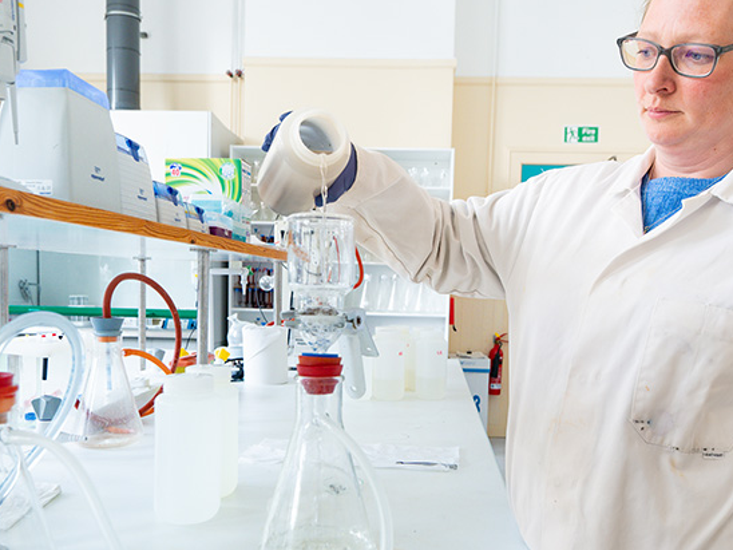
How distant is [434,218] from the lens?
1.17 metres

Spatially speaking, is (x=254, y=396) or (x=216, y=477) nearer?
(x=216, y=477)

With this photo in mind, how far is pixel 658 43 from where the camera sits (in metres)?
0.89

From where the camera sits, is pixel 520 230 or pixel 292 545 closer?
pixel 292 545

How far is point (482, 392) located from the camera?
409 centimetres

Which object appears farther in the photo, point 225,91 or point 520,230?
point 225,91

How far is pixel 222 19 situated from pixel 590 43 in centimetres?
260

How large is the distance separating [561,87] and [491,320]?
5.63 feet

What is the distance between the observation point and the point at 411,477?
1.11 meters

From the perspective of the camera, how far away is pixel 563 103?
4383 millimetres

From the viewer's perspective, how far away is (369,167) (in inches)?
42.7

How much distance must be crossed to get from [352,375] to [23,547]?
0.58 metres

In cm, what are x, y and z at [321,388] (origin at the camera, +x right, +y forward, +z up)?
(-5, 69, -13)

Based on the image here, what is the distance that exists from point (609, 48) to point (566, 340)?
3997 millimetres

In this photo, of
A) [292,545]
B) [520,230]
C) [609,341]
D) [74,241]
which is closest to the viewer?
[292,545]

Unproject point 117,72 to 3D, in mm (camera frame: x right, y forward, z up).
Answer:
(-1594, 4222, 1287)

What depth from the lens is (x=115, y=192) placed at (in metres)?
1.37

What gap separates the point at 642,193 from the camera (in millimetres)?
1003

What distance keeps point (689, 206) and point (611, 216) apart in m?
0.13

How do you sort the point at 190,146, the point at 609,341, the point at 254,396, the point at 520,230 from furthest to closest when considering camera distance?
the point at 190,146 > the point at 254,396 > the point at 520,230 > the point at 609,341

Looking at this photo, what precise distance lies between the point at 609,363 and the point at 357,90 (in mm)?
3664

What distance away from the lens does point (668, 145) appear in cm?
93

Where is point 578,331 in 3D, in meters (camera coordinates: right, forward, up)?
(0.32, 0.91, -0.09)
